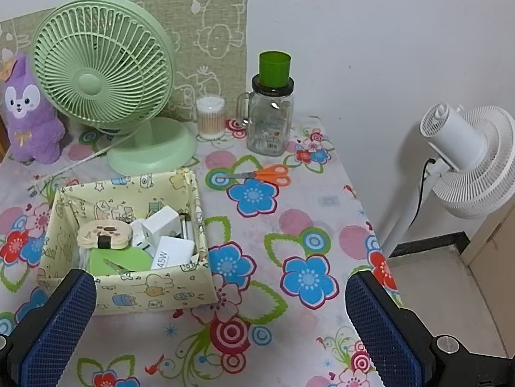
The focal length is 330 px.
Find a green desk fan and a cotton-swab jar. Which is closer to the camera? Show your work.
Green desk fan: pixel (108, 79), depth ≈ 39.9 cm
Cotton-swab jar: pixel (211, 114), depth ≈ 61.1 cm
Depths: 39.9 < 61.1
Answer: green desk fan
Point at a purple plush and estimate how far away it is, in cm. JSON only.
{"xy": [26, 110], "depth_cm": 54.8}
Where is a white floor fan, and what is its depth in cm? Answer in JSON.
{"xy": [469, 158], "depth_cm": 58.3}
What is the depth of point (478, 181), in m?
0.562
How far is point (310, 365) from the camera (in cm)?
33.5
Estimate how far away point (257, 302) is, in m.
0.400
